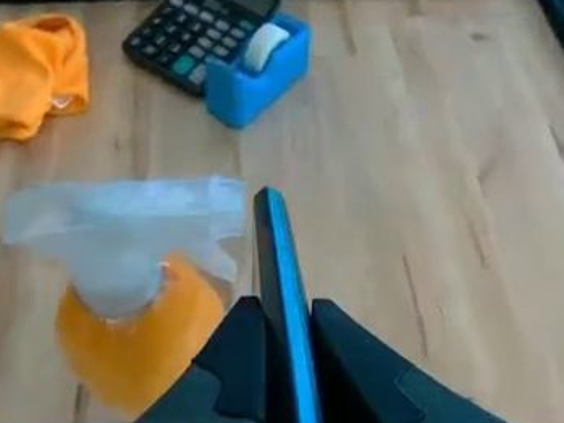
(1) What depth would a depth sensor at the camera report for the thin dark tablet at (x=280, y=323)? Reply in plain English.
Solution: The camera is 3.6 in from the thin dark tablet at (x=280, y=323).
(2) How far away does the surface at (x=139, y=39) sit from the point where this was shot? Reply in plain English.
Solution: About 22.2 in from the camera.
(3) how much further back is the surface at (x=125, y=20) compared to the blue tape dispenser at (x=257, y=67)
Reply in plain English.
Solution: 4.0 in behind.
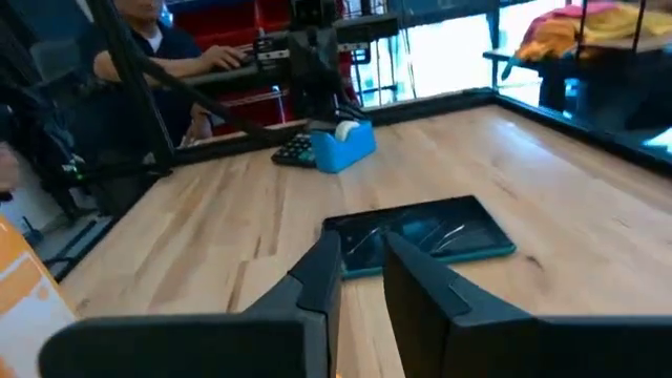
(4) What depth would a depth sensor at the camera report for the surface at (x=254, y=187)? Reply in plain English.
Solution: The camera is 22.3 in from the surface at (x=254, y=187).
(5) How far away does the phone at (x=441, y=236) sit from the point where this was shot? Reply in plain English.
Solution: About 14.1 in from the camera.
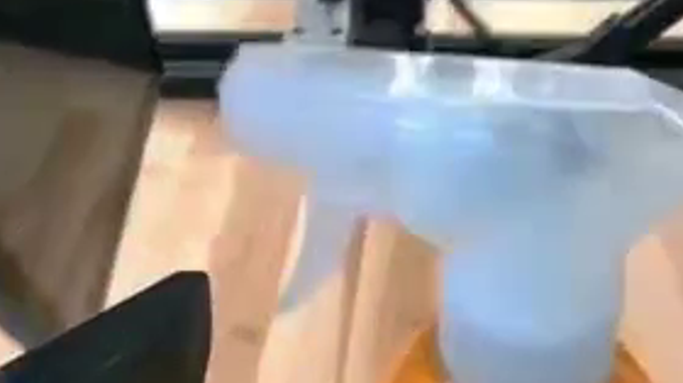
(6) What depth would a depth sensor at the camera report for the surface at (x=354, y=276)? Reply in plain English.
Solution: The camera is 17.9 in from the surface at (x=354, y=276).
(7) How far away does the surface at (x=657, y=325) sit from the point where this was shot? Reply in plain English.
Solution: About 16.3 in from the camera.
